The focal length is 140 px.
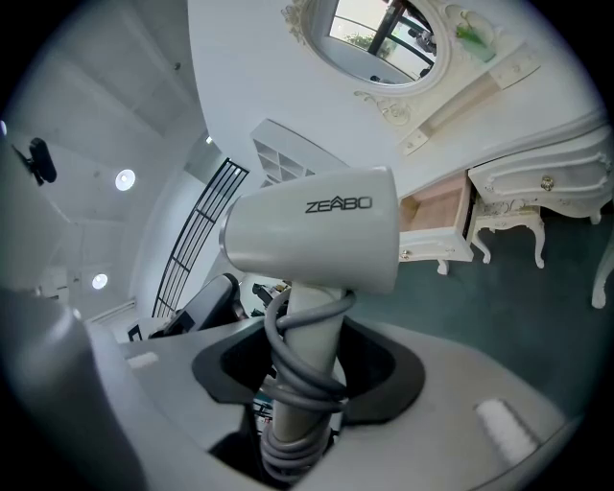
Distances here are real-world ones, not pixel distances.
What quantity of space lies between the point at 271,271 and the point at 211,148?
16.255ft

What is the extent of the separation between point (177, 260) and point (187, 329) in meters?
4.37

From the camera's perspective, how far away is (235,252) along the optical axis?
3.99 inches

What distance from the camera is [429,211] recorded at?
0.46 m

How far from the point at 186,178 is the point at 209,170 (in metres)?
0.74

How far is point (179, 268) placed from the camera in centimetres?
307.3

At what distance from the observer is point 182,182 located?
3143mm

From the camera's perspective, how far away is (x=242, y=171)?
312.5cm

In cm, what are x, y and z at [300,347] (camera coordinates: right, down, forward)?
(-0.3, 6.6, 8.0)

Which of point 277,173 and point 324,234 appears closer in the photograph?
point 324,234

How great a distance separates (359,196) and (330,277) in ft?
0.16

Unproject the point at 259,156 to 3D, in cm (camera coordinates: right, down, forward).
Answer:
(-52.9, -100.2, 146.2)

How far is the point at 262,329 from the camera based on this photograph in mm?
81

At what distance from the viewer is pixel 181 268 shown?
307.3 centimetres

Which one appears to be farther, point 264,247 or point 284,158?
point 284,158

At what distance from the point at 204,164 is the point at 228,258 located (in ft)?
15.59

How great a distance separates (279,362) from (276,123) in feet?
5.31

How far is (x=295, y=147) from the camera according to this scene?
114.6 cm

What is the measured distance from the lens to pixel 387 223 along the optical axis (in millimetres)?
64

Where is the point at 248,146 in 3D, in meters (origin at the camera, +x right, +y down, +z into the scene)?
(-0.864, -1.493, 1.864)

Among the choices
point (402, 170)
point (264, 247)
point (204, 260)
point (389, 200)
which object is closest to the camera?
point (389, 200)

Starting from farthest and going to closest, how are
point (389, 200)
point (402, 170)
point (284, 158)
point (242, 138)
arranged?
point (242, 138) > point (284, 158) > point (402, 170) > point (389, 200)

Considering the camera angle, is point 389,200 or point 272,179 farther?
point 272,179
